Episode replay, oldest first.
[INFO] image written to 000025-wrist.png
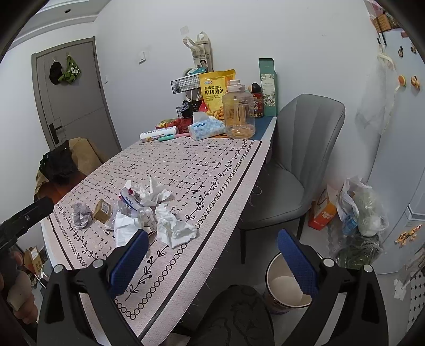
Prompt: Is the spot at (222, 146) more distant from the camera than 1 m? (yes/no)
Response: No

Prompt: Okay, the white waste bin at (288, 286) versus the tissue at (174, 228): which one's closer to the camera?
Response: The tissue

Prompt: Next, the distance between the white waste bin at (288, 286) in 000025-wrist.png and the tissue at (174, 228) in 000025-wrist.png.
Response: ~0.649 m

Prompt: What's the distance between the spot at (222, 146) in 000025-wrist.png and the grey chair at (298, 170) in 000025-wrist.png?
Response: ~0.506 m

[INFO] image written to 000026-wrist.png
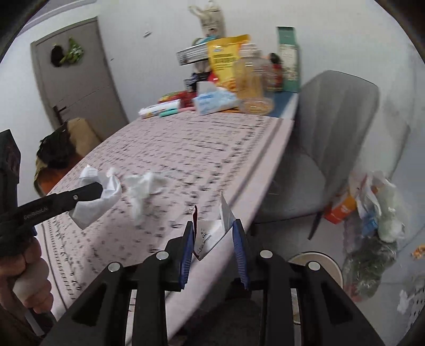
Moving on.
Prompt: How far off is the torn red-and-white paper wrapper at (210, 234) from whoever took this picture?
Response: ~0.132 m

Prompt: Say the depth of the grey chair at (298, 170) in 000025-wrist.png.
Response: ~0.815 m

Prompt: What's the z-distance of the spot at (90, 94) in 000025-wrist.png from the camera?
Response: ~1.311 m

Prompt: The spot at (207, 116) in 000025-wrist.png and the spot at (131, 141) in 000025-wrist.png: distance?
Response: ~1.428 m

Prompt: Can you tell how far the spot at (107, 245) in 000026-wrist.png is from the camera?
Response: ~0.209 m

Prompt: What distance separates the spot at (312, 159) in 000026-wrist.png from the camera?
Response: ~0.708 m

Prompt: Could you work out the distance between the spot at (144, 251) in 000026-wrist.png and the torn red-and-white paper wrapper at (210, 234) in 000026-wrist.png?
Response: ~0.123 m

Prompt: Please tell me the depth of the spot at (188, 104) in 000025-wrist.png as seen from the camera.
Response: ~1.015 m

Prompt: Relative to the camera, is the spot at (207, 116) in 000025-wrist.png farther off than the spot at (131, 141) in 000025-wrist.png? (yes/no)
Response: No

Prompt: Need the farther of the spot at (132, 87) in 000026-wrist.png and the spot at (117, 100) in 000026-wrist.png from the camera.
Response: The spot at (117, 100) in 000026-wrist.png

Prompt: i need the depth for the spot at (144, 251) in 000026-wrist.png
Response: ~0.197 m

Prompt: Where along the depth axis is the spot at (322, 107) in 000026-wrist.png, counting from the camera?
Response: ~0.557 m

